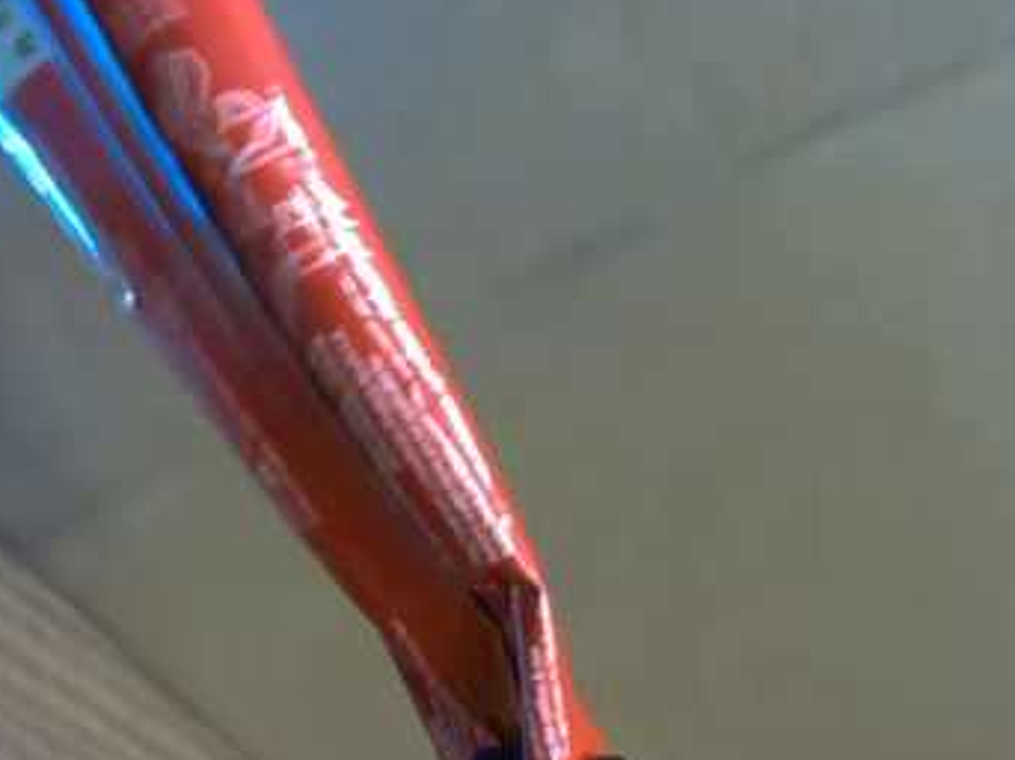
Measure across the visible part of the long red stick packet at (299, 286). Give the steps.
True size ≈ 2.3 cm
Edges: (179, 373), (376, 231)
Apparent size = √((376 − 179)² + (373 − 231)²) = 243 px
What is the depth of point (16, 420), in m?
0.28
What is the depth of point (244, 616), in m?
0.33
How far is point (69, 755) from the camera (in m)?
0.27
